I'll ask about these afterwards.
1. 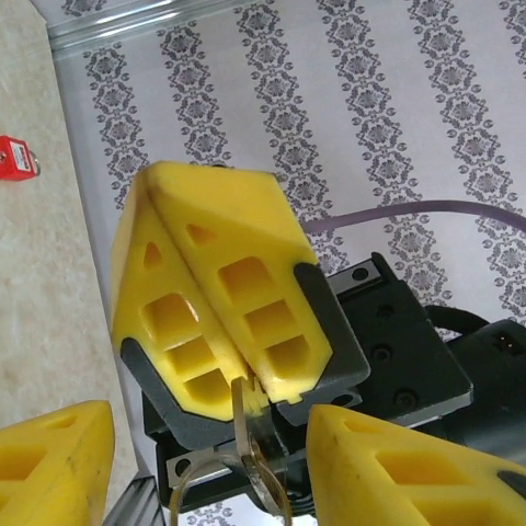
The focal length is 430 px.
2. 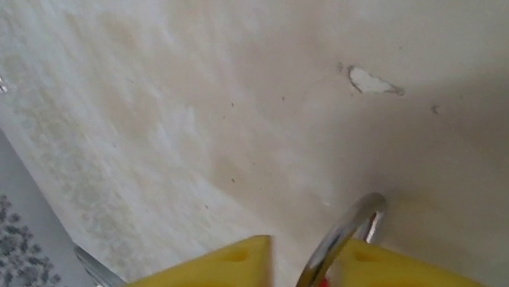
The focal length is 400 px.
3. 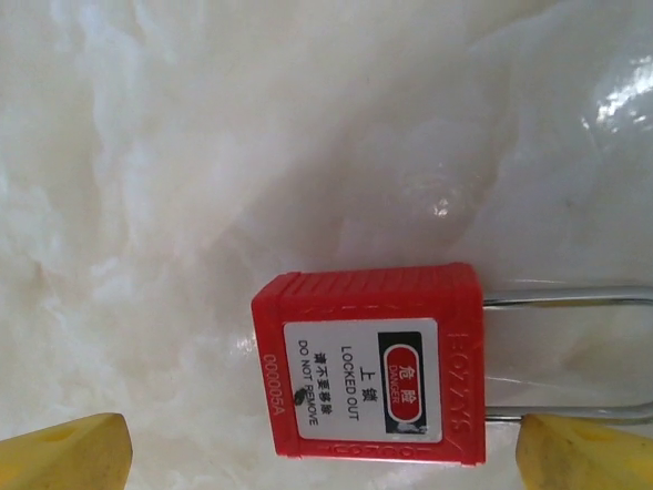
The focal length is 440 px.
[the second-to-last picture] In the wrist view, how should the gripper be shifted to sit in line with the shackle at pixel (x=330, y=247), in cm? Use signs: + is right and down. [0.6, -0.8]
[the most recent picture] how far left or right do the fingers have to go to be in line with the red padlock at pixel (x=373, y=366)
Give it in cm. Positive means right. 1.0
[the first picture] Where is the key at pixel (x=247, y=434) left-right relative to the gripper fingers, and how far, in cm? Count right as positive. 0.8
